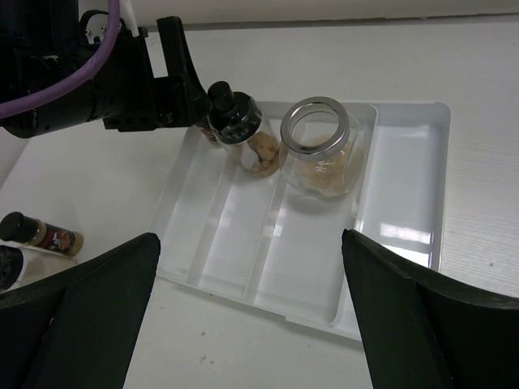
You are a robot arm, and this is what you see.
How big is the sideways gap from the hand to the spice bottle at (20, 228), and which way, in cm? left by 31
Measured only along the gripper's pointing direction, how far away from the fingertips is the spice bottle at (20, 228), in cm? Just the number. 15
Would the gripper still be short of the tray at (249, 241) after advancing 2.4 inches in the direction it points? Yes.
